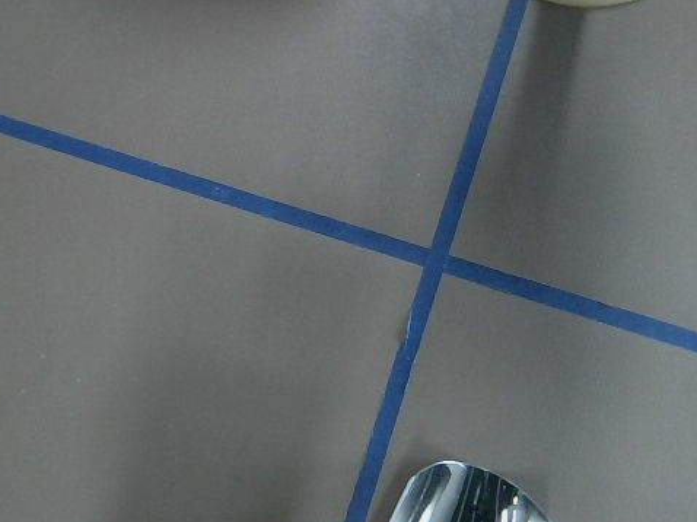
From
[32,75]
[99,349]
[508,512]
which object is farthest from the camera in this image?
[32,75]

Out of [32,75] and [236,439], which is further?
[32,75]

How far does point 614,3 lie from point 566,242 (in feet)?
0.446

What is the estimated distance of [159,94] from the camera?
0.367m

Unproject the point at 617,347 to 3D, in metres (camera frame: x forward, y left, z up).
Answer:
(0.351, -0.136, -0.044)

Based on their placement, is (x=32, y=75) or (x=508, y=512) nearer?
(x=508, y=512)

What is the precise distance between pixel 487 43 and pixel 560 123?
5.9 cm

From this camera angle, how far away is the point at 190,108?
0.367 meters

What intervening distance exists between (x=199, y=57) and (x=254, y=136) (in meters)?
0.055

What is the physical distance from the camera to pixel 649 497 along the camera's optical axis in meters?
0.339

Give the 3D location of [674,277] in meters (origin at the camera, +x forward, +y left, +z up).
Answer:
(0.358, -0.167, -0.009)

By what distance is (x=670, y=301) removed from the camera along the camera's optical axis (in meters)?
0.356

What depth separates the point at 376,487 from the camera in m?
0.337

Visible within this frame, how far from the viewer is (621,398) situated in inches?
13.65

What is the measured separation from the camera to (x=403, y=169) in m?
0.364

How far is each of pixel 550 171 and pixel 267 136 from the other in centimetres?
15.2

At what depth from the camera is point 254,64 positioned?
372 mm

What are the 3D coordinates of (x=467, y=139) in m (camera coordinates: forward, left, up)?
(0.368, -0.063, 0.065)

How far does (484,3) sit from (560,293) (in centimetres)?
16.5

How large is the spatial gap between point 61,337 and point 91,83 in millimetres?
141

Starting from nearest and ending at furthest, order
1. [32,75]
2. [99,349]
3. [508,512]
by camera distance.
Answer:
1. [508,512]
2. [99,349]
3. [32,75]

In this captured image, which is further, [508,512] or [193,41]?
[193,41]

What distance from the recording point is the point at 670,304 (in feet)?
1.166
